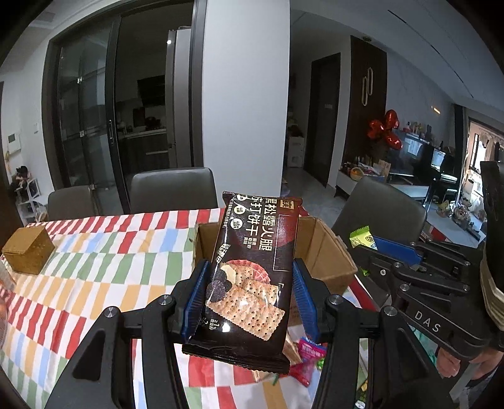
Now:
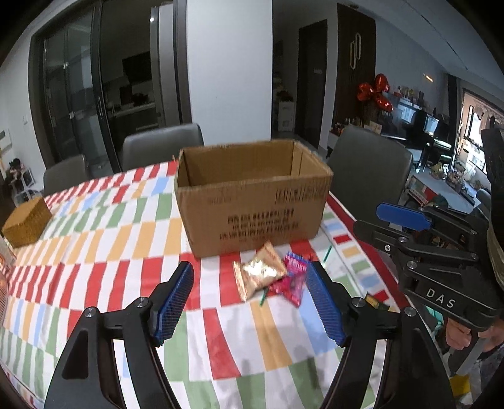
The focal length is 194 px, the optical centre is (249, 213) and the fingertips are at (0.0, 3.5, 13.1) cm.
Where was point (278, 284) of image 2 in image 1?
[291, 369]
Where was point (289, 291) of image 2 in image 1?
[300, 374]
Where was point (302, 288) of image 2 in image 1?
[312, 370]
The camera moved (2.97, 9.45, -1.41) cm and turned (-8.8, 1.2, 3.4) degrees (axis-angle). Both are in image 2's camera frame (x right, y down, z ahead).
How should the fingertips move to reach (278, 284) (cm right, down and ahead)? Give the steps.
Same point in image 1: (291, 369)
Lens distortion: too large to triangulate
Depth by eye ≈ 27.4 cm
Right of the camera ≈ 4.3 cm
Down from the camera ≈ 10.5 cm
From the fingertips = (right, down, depth) − fingertips = (4.3, 10.5, 27.4) − (0.0, 3.5, 13.1) = (4.3, 7.0, 14.3) cm
Between the fingers? no
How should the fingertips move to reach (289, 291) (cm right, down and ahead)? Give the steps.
Same point in image 1: (300, 374)
Lens distortion: too large to triangulate
Depth by eye ≈ 26.5 cm
Right of the camera ≈ 5.8 cm
Down from the camera ≈ 11.4 cm
From the fingertips = (right, down, depth) − fingertips = (5.8, 11.4, 26.5) − (0.0, 3.5, 13.1) = (5.8, 7.9, 13.4) cm
Between the fingers? no
